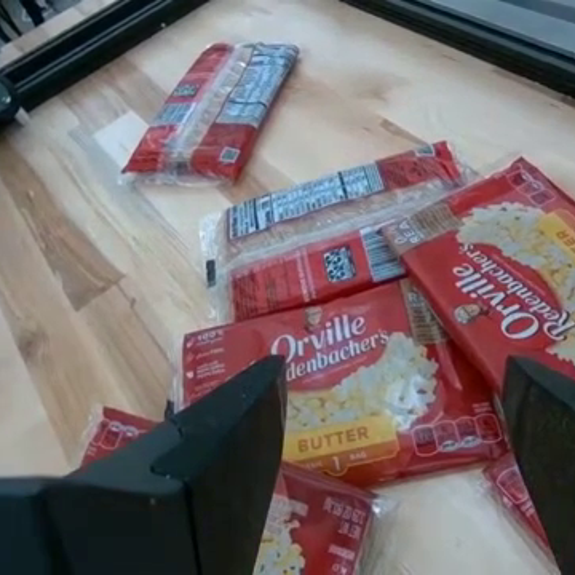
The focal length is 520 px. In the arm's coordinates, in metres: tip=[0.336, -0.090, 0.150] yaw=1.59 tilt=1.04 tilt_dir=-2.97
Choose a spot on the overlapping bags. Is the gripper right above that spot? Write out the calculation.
Overlapping bags: at (344, 384)
Where the gripper would land: (462, 540)
Error right in the picture ≈ -0.049 m
Error up in the picture ≈ 0.072 m
Picture right, in the arm's axes = (cos(yaw), sin(yaw)) = (cos(1.59), sin(1.59)) = (-0.019, 1.000)
Picture up, in the arm's axes = (-sin(yaw), cos(yaw)) = (-1.000, -0.019)
Move = error right × picture right + error up × picture up = -0.049 × (-0.019, 1.000) + 0.072 × (-1.000, -0.019) = (-0.071, -0.050) m
New position = tip + move = (0.336, -0.090) + (-0.071, -0.050) = (0.265, -0.140) m
Length of the move = √((-0.071)² + (-0.050)²) = 0.087 m
Lined up (within 0.02 m)? 0.087 ≥ 0.02, so no
